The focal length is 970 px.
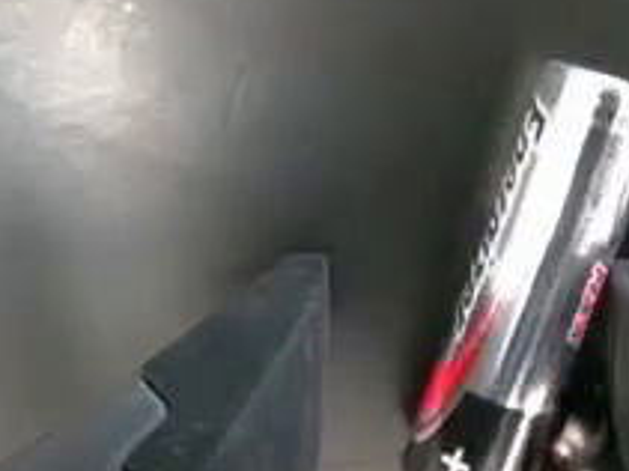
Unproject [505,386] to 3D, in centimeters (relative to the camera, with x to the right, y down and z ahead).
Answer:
(2.1, 1.6, 10.7)

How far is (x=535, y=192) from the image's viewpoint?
0.106 meters

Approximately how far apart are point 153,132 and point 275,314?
0.038 meters

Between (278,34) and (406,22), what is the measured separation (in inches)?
0.60

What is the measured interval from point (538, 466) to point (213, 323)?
0.160 feet

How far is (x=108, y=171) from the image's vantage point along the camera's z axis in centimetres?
11.9

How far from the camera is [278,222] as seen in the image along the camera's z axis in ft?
0.391

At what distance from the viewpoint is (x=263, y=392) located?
0.075 m

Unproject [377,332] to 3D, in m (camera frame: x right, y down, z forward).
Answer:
(0.008, 0.012, 0.121)

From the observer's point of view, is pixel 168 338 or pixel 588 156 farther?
pixel 168 338

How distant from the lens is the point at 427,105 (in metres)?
0.115

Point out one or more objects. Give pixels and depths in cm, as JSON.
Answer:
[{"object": "silver battery", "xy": [535, 281], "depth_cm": 10.6}]

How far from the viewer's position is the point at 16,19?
0.116 m

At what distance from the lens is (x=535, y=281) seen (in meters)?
0.106

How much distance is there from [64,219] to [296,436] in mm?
48

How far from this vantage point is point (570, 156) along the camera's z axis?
0.104m
